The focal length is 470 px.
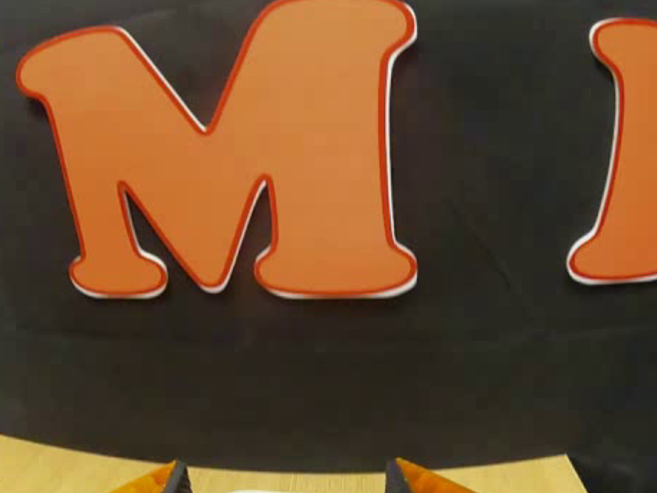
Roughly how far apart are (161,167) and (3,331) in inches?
14.41

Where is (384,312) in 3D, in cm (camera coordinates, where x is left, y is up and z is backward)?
(-5.2, -6.8, -41.5)

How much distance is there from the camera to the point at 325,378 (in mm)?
458

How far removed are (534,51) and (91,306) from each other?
0.50 meters

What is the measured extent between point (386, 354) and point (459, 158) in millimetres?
221

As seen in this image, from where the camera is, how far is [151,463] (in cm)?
58.5

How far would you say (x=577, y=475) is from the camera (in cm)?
52.1

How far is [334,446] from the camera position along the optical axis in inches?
20.23

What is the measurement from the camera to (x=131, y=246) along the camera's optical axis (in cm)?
39.5

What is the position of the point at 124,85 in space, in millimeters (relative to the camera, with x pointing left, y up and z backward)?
(163, 153, -330)

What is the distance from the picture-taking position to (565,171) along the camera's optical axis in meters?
0.35

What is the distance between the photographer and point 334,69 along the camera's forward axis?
1.059ft

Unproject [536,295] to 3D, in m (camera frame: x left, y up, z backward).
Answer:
(-0.196, -0.049, -0.399)

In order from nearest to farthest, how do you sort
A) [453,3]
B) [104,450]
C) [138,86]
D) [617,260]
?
[453,3], [138,86], [617,260], [104,450]

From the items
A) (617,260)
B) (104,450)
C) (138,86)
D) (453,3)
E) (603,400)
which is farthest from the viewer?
(104,450)

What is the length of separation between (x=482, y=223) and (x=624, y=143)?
0.16 metres

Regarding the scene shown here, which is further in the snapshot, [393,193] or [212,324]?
[212,324]

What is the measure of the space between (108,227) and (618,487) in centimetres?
80.6

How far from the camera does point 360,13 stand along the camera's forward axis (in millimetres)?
304

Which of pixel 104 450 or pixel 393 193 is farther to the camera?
pixel 104 450

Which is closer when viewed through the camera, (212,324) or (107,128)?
(107,128)

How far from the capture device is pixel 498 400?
461 mm

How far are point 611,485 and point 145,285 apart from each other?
72.9 centimetres
